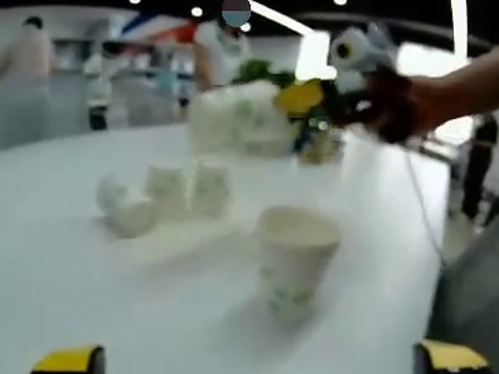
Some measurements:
### is the upright white paper cup over 3.9 centimetres wide
Yes or no?
Yes.

### Calculate the distance from the white table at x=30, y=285 to the upright white paper cup at x=295, y=258.
~28.0 centimetres

### wondering how long the upright white paper cup is
About 9.1 centimetres, I think.

### Can you tell how far the white bag is from the camera?
About 26.5 centimetres from the camera.

